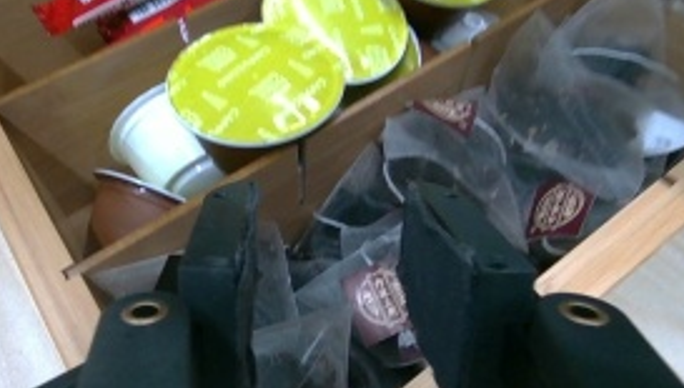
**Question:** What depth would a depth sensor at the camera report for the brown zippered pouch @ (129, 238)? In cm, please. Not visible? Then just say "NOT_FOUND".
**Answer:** NOT_FOUND

